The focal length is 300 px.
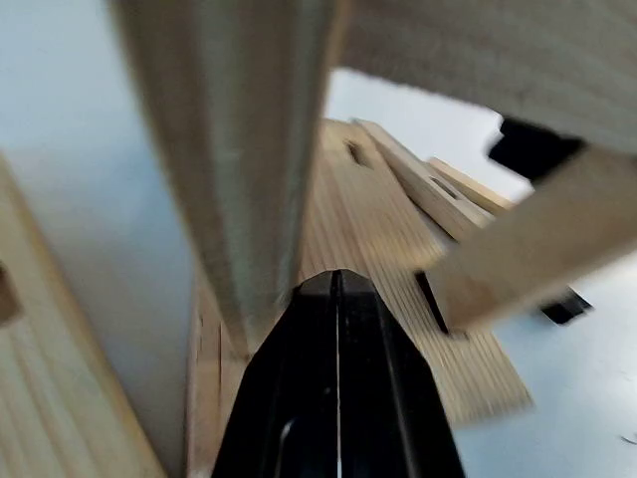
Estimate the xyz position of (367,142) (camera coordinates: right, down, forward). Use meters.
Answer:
(0.029, -0.087, 0.226)

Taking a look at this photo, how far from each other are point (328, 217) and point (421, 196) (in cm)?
11.5

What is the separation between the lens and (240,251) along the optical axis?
64 mm

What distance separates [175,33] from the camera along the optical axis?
3.6 cm

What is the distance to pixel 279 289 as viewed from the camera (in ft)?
0.265

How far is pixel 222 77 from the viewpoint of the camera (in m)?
0.041

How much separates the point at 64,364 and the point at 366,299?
9.2cm

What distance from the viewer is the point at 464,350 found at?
0.132 m

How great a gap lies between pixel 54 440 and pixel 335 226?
124 mm

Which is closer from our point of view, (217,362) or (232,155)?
(232,155)

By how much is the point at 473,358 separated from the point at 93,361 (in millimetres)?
141

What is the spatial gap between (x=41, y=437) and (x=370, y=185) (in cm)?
18.0

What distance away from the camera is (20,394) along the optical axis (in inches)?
3.24

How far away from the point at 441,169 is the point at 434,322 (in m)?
0.165

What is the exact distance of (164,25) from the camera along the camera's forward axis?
0.036 m

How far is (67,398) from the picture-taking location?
0.085 metres

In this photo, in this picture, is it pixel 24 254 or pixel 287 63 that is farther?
pixel 24 254

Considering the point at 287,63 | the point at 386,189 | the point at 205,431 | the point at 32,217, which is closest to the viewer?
the point at 287,63

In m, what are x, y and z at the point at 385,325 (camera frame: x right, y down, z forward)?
(0.013, 0.015, 0.069)

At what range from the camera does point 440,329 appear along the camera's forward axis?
13.7 centimetres

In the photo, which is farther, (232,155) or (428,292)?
(428,292)

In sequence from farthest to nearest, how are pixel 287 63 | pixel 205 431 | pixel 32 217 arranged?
pixel 32 217
pixel 205 431
pixel 287 63

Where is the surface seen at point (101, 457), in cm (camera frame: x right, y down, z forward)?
(-6.1, 5.3, 8.0)
